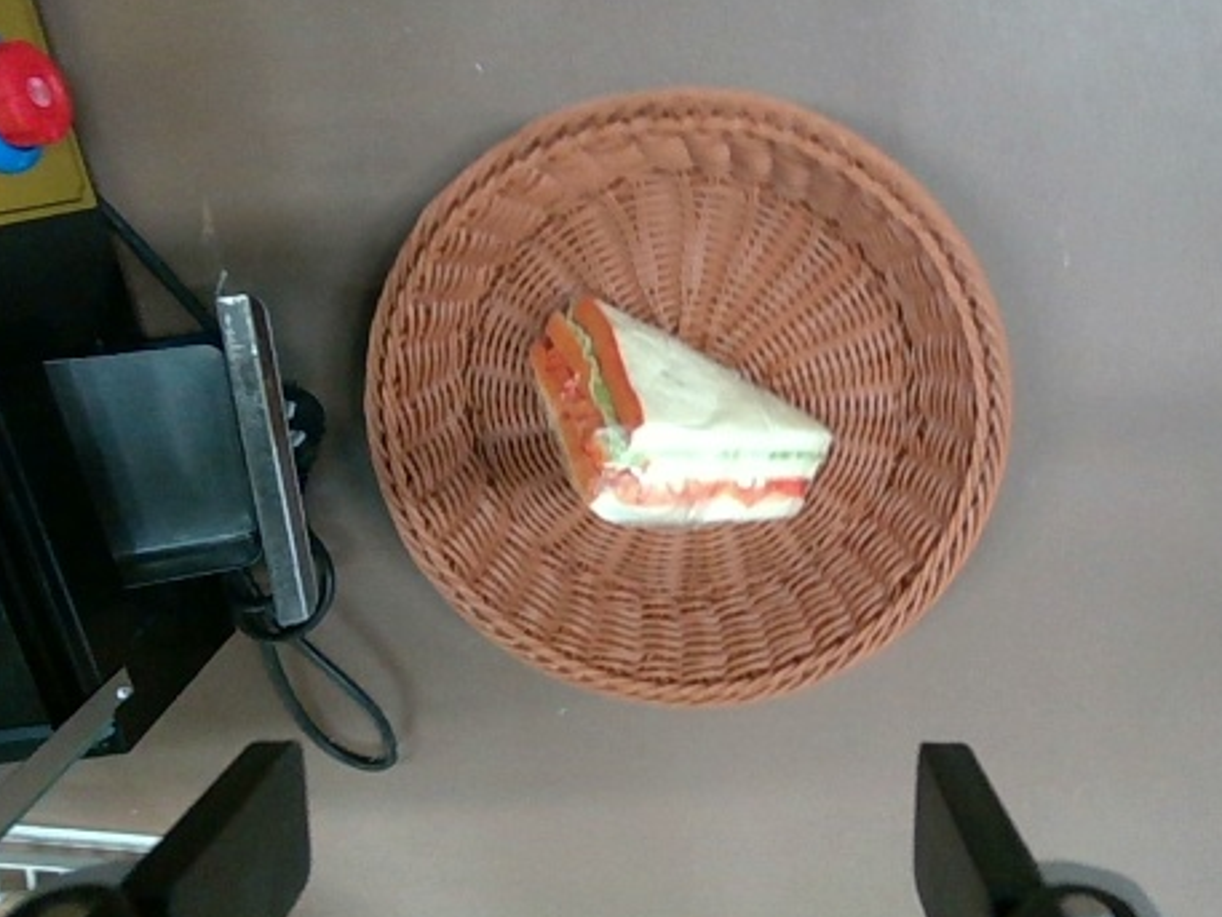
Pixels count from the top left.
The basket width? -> 29.2 cm
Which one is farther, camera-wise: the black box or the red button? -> the black box
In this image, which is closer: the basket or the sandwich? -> the sandwich
